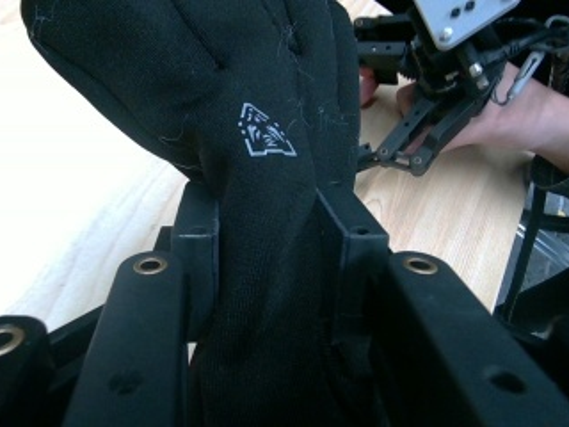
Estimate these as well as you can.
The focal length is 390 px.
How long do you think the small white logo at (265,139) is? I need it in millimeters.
15mm
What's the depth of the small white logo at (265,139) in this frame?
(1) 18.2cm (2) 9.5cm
2
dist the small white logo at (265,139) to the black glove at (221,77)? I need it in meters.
0.020m
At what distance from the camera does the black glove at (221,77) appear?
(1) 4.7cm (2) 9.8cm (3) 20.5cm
2
